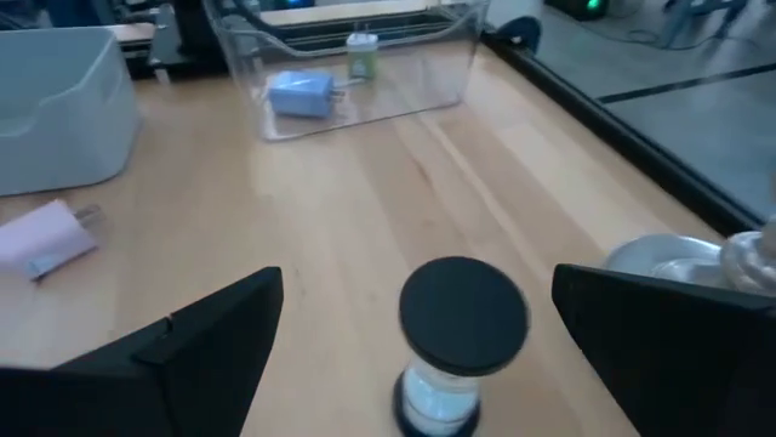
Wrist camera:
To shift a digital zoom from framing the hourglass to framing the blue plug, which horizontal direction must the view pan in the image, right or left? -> left
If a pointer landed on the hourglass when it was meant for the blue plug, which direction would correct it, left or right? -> left
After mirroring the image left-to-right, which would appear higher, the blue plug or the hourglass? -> the blue plug
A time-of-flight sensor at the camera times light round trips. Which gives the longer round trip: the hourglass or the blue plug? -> the blue plug
